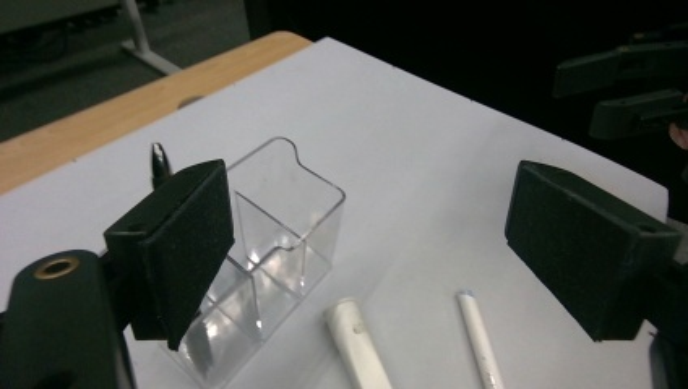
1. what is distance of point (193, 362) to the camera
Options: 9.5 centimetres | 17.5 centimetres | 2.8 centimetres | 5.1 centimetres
17.5 centimetres
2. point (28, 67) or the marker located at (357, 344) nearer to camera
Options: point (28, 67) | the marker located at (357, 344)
the marker located at (357, 344)
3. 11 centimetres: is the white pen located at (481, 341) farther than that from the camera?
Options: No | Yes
Yes
